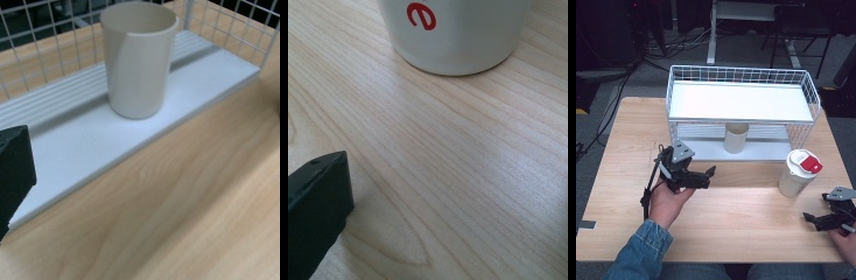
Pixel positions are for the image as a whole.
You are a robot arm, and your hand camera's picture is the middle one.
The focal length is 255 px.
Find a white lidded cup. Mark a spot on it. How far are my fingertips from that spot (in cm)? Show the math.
Where the fingertips would meet: at (472, 154), depth: about 11.2 cm
White lidded cup: at (456, 32), depth: about 9.5 cm
Ahead = object depth - fingertip depth = 9.5 - 11.2 = -1.7 cm
Right of the fingertips: about -0.7 cm
Down from the fingertips: about -4.7 cm
Total distance = sqrt(ahead^2 + right^2 + down^2) = sqrt((-1.7)^2 + (-0.7)^2 + (-4.7)^2) = 5.0 cm
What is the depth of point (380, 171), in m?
0.10
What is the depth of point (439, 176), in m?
0.10
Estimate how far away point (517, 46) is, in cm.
12.7
